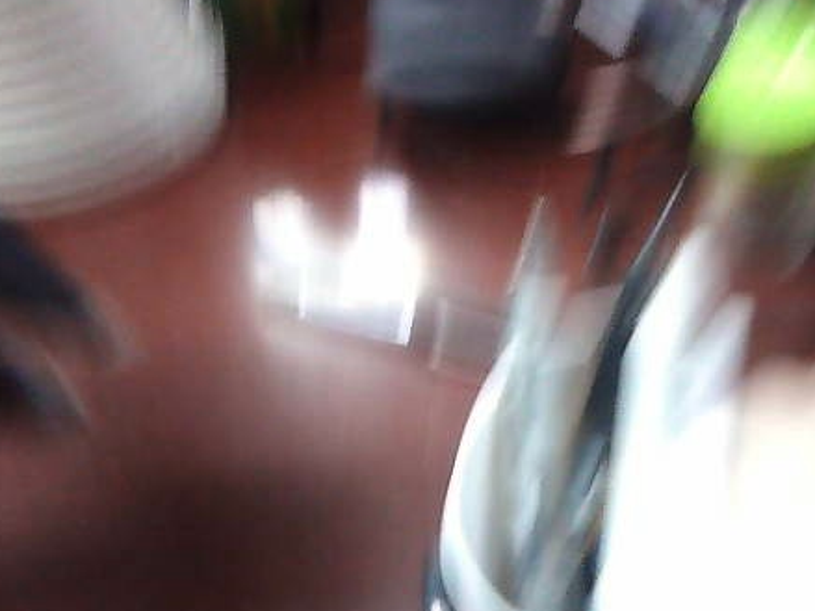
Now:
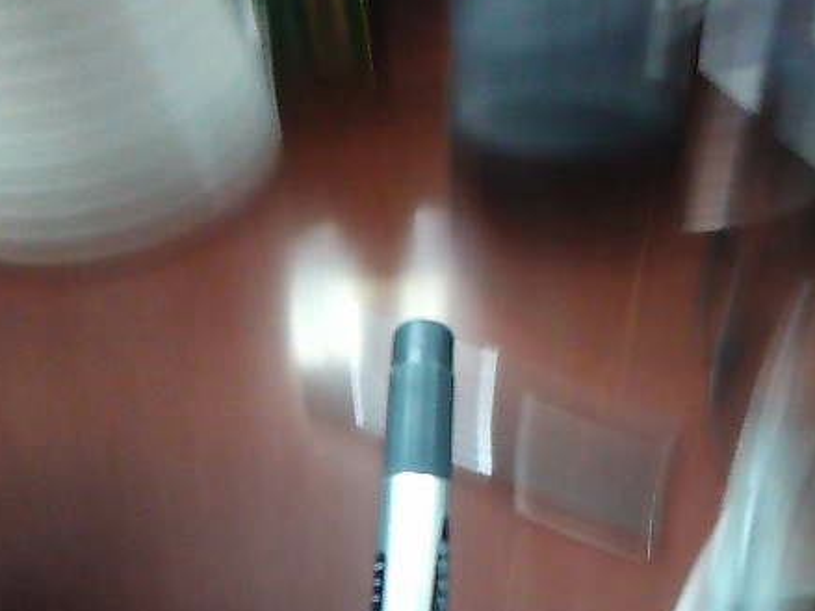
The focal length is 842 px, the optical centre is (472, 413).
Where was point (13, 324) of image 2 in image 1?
hidden
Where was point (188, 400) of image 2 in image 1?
[165, 314]
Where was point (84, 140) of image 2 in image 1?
[60, 111]
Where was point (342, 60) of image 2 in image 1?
[279, 35]
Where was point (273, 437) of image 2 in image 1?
[237, 336]
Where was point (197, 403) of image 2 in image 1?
[173, 316]
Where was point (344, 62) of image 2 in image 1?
[281, 36]
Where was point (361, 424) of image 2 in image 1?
[309, 321]
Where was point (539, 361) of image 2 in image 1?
[453, 263]
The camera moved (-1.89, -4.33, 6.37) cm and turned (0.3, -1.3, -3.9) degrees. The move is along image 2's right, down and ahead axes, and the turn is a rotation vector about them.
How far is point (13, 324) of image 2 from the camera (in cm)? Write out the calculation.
Match in image 1: hidden, so can't triangulate
Depth by eye ≈ 32.2 cm
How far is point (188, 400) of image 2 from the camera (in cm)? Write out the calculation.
Match in image 1: (165, 314)
Lens distortion: small
Without the rotation = (165, 314) rotated by (-0.3, 1.3, 3.9) degrees = (194, 299)
Shift in y = 299 - 400 = -101 px
Pixels from centre = 299 - 413 = -114 px
Depth = (focal length * move down - pixels from centre * move ahead) / shift = (842 * (-4.33) - (-114) * 6.37) / (-101) = (-3645.86 - (-726.18)) / (-101) = -2919.68 / (-101) = 28.9 cm
